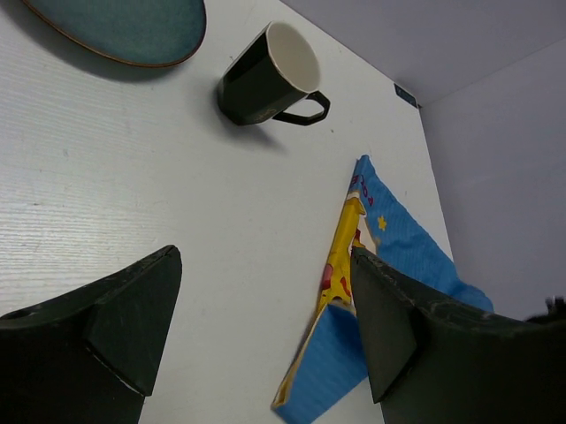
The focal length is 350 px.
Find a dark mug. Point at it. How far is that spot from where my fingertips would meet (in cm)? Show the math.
Where the fingertips would meet: pixel (263, 254), depth ≈ 14.9 cm
Dark mug: pixel (276, 74), depth ≈ 34.4 cm
Forward = object depth - fingertip depth = 34.4 - 14.9 = 19.5 cm
Right of the fingertips ≈ 0.5 cm
Down from the fingertips ≈ -15.7 cm
Distance = √(forward² + right² + down²) = √(19.5² + 0.5² + (-15.7)²) = 25.0 cm
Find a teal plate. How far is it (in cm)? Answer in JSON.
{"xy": [140, 33], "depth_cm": 36.2}
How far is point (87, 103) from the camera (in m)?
0.317
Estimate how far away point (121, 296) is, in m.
0.095
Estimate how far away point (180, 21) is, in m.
0.392
